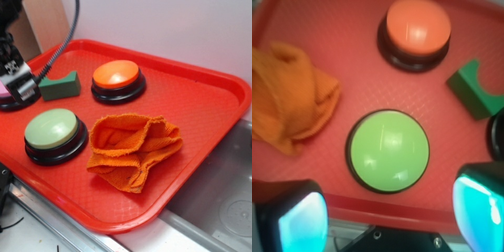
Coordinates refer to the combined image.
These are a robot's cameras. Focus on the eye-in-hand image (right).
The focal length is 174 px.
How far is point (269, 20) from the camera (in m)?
0.188
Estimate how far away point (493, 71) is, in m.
0.217
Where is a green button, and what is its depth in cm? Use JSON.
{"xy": [388, 149], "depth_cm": 15.0}
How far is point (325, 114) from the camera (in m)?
0.167
